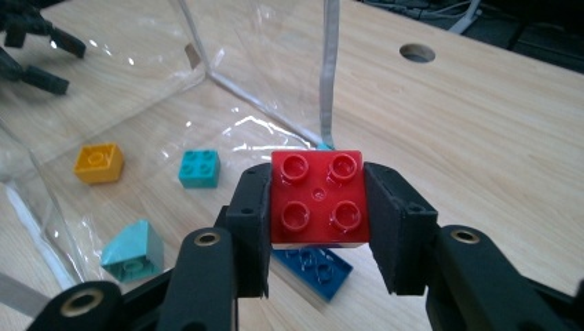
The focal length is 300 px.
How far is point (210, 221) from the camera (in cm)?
26.2
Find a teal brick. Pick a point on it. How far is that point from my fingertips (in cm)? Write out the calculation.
Where the fingertips would meet: pixel (315, 183), depth ≈ 11.2 cm
Teal brick: pixel (201, 163), depth ≈ 27.6 cm
Ahead = object depth - fingertip depth = 27.6 - 11.2 = 16.4 cm
Right of the fingertips ≈ -9.1 cm
Down from the fingertips ≈ -0.9 cm
Total distance = sqrt(ahead^2 + right^2 + down^2) = sqrt(16.4^2 + (-9.1)^2 + (-0.9)^2) = 18.8 cm
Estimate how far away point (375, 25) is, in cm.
46.7
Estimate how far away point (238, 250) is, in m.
0.073
